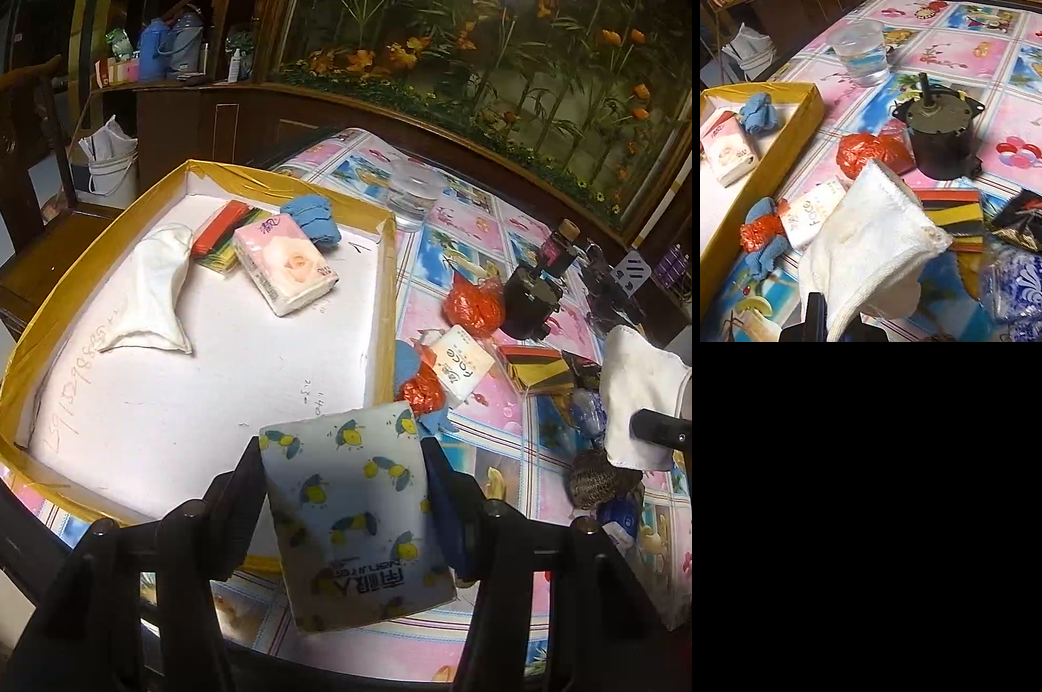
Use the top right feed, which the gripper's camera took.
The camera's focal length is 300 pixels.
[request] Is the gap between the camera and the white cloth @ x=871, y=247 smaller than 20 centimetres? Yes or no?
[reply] yes
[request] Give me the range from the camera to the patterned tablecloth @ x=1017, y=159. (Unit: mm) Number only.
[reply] 266
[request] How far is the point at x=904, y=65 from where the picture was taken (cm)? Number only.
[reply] 41.8
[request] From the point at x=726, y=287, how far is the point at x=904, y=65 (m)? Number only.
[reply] 0.367
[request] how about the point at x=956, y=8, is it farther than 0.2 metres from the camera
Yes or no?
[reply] yes
